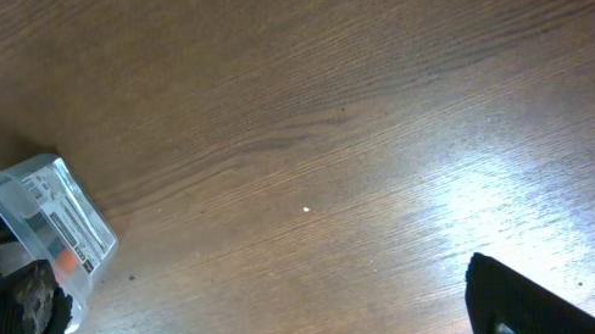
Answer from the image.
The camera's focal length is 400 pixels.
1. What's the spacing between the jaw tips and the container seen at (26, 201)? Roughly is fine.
24cm
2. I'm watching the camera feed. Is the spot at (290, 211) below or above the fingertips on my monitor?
above
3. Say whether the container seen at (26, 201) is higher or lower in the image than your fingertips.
higher
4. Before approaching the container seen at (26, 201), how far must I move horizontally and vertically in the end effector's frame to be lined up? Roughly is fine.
left 16cm; down 9cm
